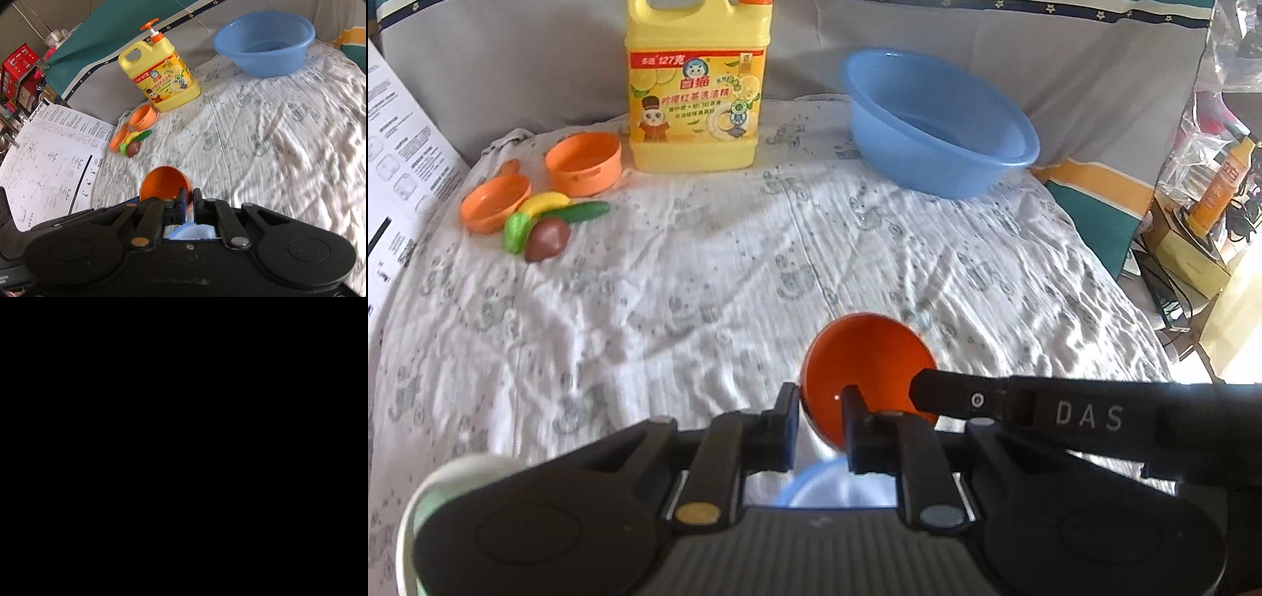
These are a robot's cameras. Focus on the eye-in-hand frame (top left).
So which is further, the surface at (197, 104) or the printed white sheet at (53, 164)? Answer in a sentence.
Measured from the camera, the farther of the surface at (197, 104) and the printed white sheet at (53, 164) is the printed white sheet at (53, 164).
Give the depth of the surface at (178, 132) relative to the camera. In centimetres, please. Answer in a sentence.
From the lens, the surface at (178, 132) is about 40.4cm away.
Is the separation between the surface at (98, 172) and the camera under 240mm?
Nope.
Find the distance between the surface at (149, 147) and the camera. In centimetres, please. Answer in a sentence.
The surface at (149, 147) is at a depth of 44.1cm.
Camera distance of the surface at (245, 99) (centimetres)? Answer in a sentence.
The depth of the surface at (245, 99) is 35.6cm.
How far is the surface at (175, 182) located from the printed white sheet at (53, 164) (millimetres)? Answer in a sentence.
The surface at (175, 182) and the printed white sheet at (53, 164) sit about 617mm from each other.
